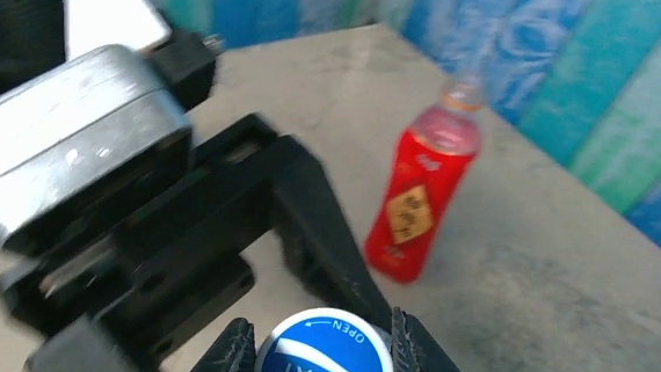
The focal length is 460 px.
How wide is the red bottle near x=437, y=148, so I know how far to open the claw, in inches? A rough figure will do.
2
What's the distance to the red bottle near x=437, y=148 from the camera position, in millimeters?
332
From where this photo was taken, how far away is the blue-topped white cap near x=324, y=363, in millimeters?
81
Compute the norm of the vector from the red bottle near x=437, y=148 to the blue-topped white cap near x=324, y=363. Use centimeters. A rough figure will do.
27
